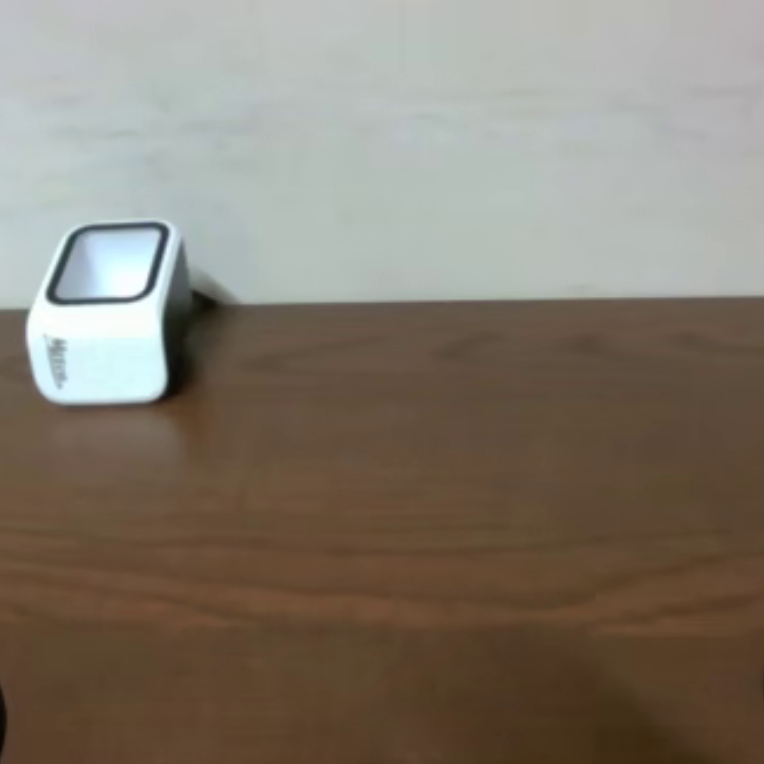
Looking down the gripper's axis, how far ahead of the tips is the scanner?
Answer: 14.7 inches more.
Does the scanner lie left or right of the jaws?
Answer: That's left.
